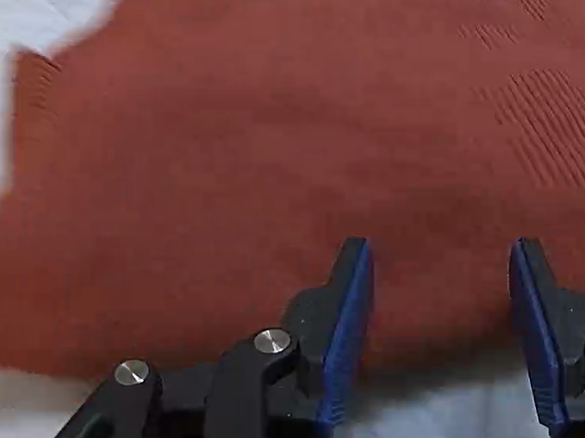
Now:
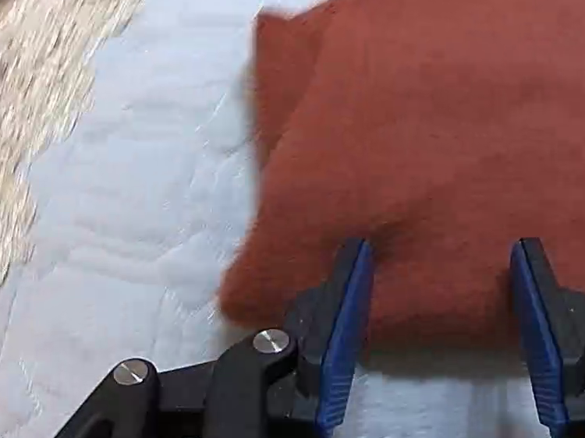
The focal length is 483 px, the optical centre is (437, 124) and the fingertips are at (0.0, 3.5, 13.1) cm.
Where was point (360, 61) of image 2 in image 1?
[110, 89]
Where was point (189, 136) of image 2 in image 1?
out of view
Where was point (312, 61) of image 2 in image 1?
[58, 95]
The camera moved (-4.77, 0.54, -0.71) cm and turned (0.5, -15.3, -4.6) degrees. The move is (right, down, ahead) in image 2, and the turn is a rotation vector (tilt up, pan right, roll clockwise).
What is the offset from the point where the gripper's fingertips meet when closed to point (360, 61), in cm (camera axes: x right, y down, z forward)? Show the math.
In image 1: (110, 89)
Lens distortion: too large to triangulate
Estimated depth ~ 18.4 cm
Right of the camera = (x - centre x) * depth / focal length = (360 - 437) * 18.4 / 483 = -2.9 cm
Down from the camera = (y - centre y) * depth / focal length = (61 - 124) * 18.4 / 483 = -2.4 cm
From the fingertips = (right, down, depth) - fingertips = (-2.9, -2.4, 18.4) - (0.0, 3.5, 13.1) = (-2.9, -5.9, 5.3) cm
If I closed now, would that point be between the fingertips? no
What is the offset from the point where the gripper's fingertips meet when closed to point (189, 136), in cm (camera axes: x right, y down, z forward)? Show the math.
In image 1: out of view, so can't triangulate
Estimated depth ~ 16.9 cm
Right of the camera ~ -9.6 cm
Down from the camera ~ 0.5 cm
From the fingertips = (right, down, depth) - fingertips = (-9.6, 0.5, 16.9) - (0.0, 3.5, 13.1) = (-9.6, -3.0, 3.8) cm
If I closed now, would that point be between the fingertips? no
